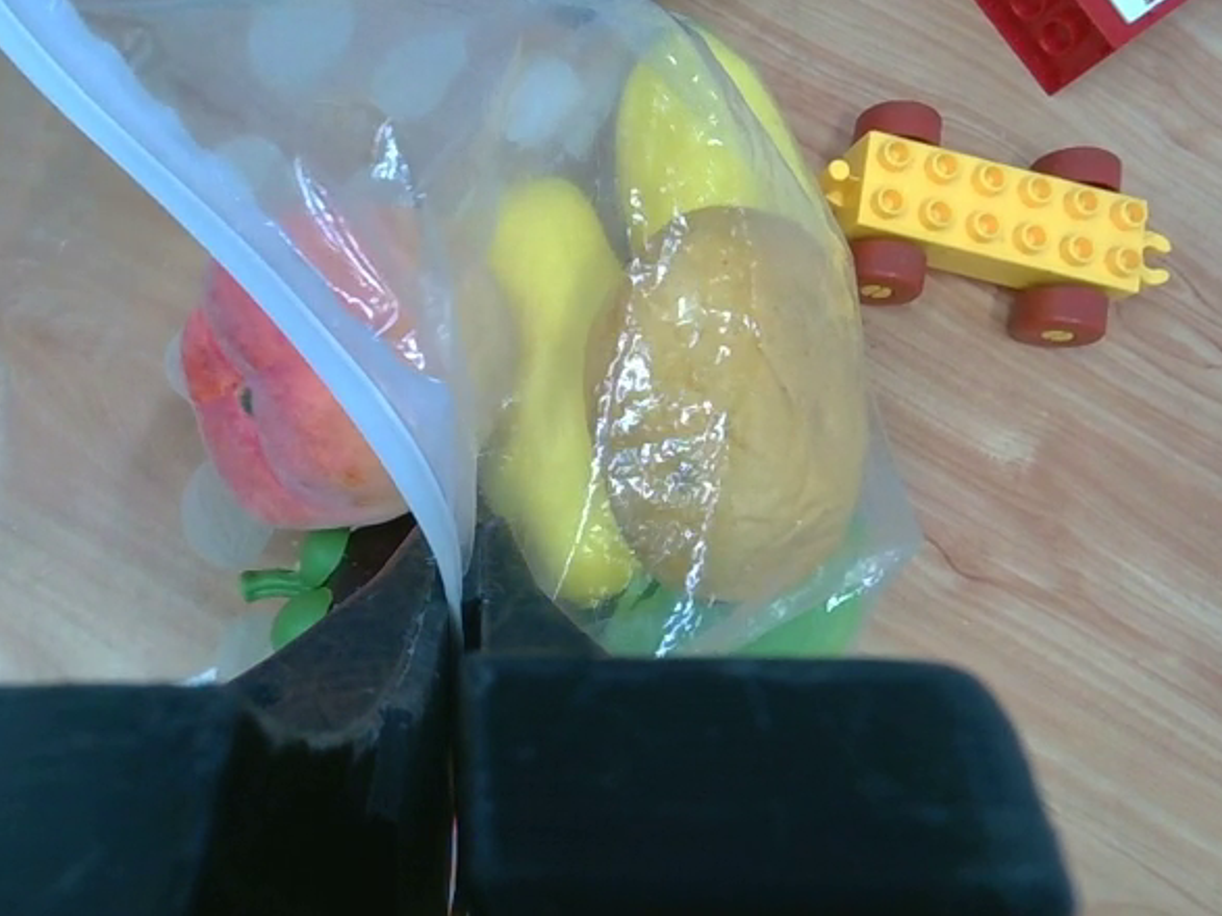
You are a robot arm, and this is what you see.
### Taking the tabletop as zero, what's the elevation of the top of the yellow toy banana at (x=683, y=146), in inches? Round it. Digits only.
4

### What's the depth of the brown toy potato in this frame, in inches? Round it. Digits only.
7

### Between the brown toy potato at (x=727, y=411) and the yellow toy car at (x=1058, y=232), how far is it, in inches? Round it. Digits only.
7

